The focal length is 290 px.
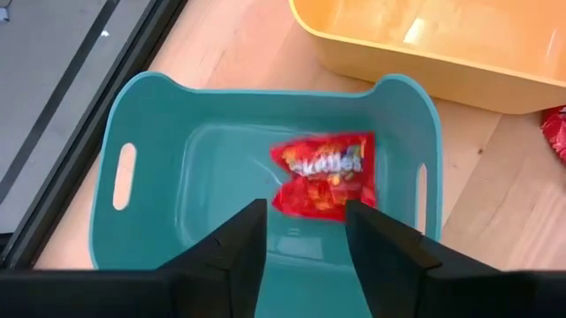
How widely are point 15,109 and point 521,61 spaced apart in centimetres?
194.4

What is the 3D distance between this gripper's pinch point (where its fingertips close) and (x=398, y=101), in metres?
0.102

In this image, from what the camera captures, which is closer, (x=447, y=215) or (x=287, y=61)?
(x=447, y=215)

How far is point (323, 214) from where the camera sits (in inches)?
8.55

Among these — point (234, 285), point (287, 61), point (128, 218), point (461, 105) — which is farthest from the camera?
point (287, 61)

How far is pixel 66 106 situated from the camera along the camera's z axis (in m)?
1.349

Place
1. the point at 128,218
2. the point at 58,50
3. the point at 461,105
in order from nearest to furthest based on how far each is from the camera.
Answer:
the point at 128,218 → the point at 461,105 → the point at 58,50

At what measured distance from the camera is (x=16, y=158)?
4.482 feet

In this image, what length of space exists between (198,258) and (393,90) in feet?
0.489

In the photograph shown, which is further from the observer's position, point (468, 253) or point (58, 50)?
point (58, 50)

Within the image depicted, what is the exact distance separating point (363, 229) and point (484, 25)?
237 millimetres

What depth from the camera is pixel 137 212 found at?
0.696 feet

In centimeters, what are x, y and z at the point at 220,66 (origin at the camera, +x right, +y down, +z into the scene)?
(-6.2, -9.1, 27.2)

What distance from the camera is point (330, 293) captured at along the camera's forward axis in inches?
8.27

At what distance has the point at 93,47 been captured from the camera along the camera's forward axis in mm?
1370

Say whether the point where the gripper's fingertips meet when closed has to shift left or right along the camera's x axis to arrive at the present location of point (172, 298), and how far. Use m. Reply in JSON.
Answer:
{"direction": "left", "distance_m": 0.024}

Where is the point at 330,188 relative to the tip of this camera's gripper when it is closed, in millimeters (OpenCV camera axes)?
(24, 1, 107)

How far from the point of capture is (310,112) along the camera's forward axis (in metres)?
0.221

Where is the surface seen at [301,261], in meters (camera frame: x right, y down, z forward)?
(0.013, 0.080, 0.230)

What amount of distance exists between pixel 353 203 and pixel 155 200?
0.183 metres

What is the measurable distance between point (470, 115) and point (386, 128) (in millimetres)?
73

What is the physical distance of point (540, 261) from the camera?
0.200m

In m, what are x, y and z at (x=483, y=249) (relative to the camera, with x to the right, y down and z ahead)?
(0.145, 0.064, 0.208)

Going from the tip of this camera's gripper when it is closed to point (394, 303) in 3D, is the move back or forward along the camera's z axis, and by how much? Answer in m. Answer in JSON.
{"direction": "back", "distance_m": 0.040}

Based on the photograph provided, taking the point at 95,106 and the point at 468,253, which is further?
the point at 95,106

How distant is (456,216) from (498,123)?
79 millimetres

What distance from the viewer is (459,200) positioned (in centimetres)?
21.6
